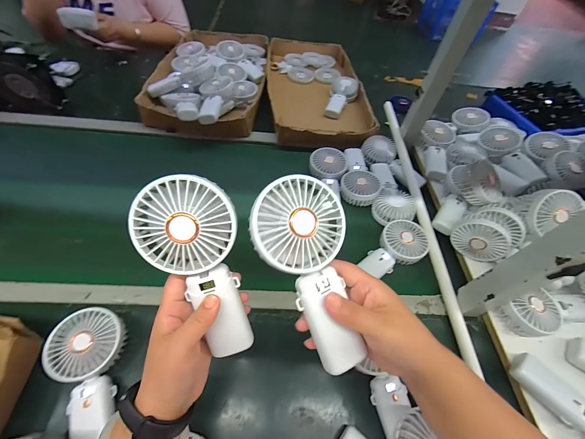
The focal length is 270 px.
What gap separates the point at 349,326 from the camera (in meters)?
0.23

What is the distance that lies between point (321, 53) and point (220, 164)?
0.58 meters

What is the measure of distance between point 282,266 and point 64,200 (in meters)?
0.64

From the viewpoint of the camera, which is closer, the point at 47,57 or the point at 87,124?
the point at 87,124

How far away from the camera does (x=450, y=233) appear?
514 mm

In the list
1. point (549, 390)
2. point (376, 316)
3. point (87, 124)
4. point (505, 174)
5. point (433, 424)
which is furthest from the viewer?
point (87, 124)

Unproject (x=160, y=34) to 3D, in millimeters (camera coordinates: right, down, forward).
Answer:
(-470, -657, 946)

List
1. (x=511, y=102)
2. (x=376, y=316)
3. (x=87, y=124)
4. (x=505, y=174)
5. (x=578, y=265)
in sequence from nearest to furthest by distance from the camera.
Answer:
(x=376, y=316)
(x=578, y=265)
(x=505, y=174)
(x=87, y=124)
(x=511, y=102)

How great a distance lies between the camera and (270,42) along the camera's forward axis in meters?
0.91

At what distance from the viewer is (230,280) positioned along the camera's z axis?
0.26 metres

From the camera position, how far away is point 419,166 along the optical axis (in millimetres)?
674

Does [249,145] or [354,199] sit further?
[249,145]

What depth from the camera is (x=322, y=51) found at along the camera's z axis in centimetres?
96.2

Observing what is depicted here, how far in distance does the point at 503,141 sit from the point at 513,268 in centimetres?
42.4

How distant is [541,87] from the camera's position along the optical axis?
0.81 meters

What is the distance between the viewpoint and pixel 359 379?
15.63 inches

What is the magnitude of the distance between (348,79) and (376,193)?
435 millimetres

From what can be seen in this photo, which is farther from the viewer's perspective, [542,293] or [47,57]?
[47,57]

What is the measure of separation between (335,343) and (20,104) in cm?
93.6

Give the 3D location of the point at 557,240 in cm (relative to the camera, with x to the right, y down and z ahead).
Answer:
(30.3, 2.5, 30.5)

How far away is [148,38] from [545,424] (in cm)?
137.0

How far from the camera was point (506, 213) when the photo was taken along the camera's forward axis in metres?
0.48

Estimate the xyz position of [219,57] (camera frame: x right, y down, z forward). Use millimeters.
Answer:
(-233, -517, 848)
